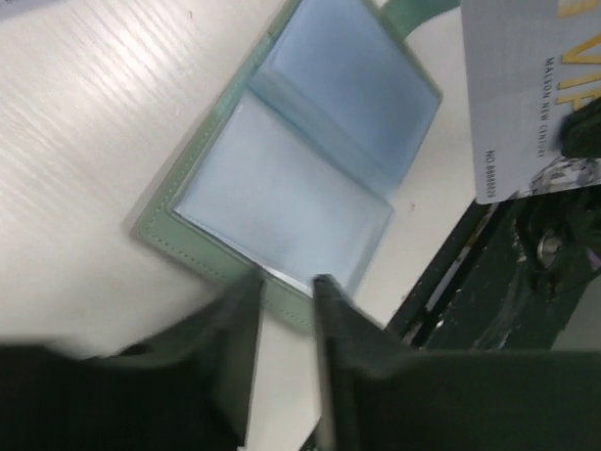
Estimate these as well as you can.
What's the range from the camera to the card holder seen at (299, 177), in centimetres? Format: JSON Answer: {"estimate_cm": 17.6}
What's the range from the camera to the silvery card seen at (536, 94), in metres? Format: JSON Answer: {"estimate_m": 0.114}
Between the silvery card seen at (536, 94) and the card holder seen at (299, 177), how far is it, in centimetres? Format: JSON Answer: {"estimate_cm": 9.3}
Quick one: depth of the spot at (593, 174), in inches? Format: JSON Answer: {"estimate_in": 5.4}
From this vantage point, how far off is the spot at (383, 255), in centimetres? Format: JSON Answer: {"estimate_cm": 21.5}
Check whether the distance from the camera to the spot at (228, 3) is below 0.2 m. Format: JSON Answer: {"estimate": true}
